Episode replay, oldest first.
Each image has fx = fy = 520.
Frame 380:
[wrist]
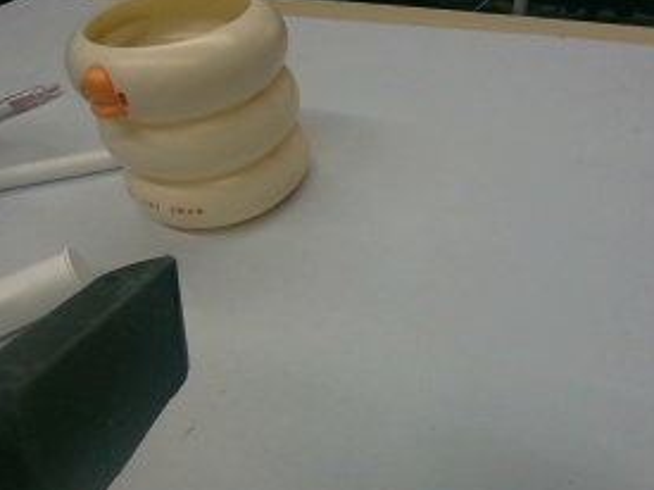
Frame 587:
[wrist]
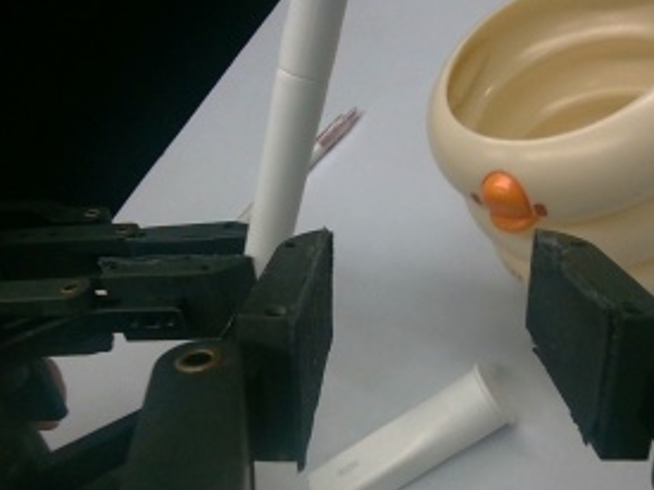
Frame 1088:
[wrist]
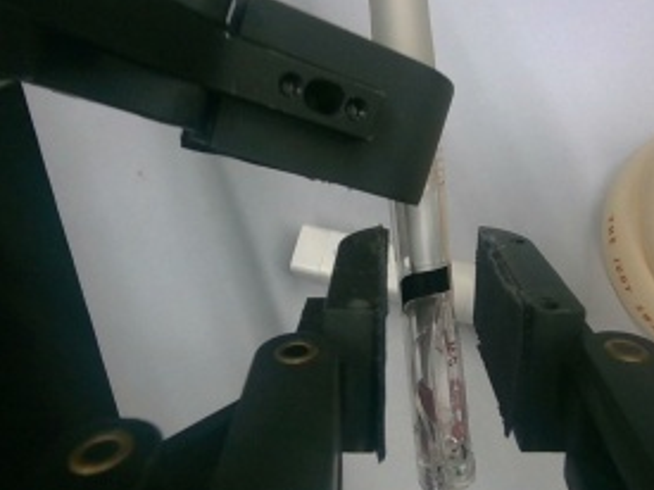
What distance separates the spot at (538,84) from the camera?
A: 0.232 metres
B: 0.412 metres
A: 0.232 metres
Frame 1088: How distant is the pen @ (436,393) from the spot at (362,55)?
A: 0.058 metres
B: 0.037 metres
A: 0.058 metres
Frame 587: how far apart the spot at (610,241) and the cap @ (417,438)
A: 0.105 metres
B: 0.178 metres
A: 0.105 metres
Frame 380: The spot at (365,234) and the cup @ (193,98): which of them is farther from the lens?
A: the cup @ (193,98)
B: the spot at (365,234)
B: the spot at (365,234)
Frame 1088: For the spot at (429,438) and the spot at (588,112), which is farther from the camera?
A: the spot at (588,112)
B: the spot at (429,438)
A: the spot at (588,112)
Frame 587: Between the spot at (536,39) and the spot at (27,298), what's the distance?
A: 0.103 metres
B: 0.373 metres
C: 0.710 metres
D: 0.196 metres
D: 0.196 metres
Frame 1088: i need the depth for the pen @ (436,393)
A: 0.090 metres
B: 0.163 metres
A: 0.090 metres
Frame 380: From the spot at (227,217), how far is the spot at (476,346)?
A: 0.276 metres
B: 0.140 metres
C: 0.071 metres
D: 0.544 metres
B: 0.140 metres
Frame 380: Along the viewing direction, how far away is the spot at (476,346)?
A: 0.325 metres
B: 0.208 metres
B: 0.208 metres
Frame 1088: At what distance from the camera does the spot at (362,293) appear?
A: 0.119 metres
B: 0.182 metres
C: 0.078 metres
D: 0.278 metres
C: 0.078 metres
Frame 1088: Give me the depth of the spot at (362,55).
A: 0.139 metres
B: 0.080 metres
B: 0.080 metres
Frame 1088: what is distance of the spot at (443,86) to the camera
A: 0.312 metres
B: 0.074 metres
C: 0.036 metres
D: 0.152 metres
B: 0.074 metres
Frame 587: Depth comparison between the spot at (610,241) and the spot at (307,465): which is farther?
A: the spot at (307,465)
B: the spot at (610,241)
A: the spot at (307,465)
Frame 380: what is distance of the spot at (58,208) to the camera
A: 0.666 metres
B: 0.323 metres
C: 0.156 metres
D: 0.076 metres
B: 0.323 metres
